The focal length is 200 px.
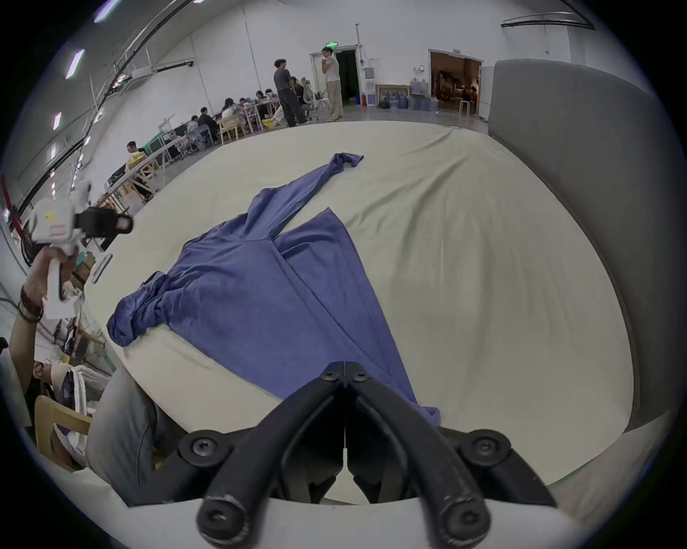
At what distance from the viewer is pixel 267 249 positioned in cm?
33.2

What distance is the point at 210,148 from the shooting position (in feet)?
13.865

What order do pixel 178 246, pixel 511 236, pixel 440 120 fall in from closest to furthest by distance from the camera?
pixel 511 236 → pixel 178 246 → pixel 440 120

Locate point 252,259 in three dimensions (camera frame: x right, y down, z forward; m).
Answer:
(-0.153, -0.025, 0.318)

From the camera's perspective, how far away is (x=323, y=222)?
348 mm

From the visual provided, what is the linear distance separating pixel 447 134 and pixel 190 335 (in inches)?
45.94

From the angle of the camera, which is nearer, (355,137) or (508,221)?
(508,221)

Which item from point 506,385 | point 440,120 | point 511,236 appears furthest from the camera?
point 440,120

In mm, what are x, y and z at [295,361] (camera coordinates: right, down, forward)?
(-56, 102, 221)

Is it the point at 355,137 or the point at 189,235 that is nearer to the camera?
the point at 189,235

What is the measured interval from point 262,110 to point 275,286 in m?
6.047

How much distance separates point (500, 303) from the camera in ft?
0.747

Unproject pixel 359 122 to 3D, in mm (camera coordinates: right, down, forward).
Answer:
(96, -889, 974)

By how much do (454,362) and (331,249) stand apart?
236mm

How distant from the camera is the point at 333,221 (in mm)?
350

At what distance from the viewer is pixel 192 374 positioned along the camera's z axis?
0.702ft

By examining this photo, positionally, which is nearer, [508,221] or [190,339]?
[190,339]

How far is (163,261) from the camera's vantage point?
1.272ft

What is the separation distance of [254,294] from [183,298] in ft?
0.461

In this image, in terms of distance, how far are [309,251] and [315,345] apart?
0.507 feet

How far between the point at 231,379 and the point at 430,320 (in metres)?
0.261

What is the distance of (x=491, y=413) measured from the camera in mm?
149

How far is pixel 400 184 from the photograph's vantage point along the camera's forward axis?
0.437m
